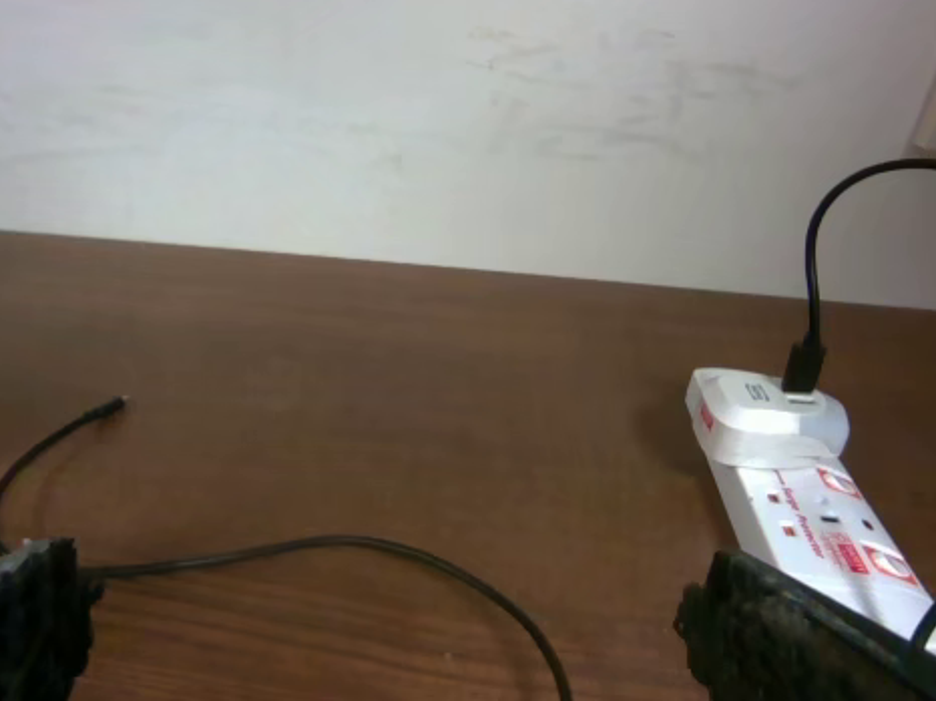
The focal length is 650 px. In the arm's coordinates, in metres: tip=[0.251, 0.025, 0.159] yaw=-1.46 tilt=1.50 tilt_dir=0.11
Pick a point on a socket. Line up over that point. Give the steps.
Socket: pixel (804, 503)
Where the gripper would land: below the image
Gap right in the image ≈ 0.203 m
Gap up in the image ≈ 0.177 m
Image right, in the arm's axes = (cos(yaw), sin(yaw)) = (cos(-1.46), sin(-1.46)) = (0.111, -0.994)
Image up, in the arm's axes = (-sin(yaw), cos(yaw)) = (0.994, 0.111)
Move = gap right × image right + gap up × image up = 0.203 × (0.111, -0.994) + 0.177 × (0.994, 0.111) = (0.198, -0.182) m
Goal = tip + move = (0.251, 0.025) + (0.198, -0.182) = (0.449, -0.157) m
Distance to move = √(0.198² + (-0.182)²) = 0.269 m
Lined up to begin with (within 0.02 m)? 0.269 ≥ 0.02, so no
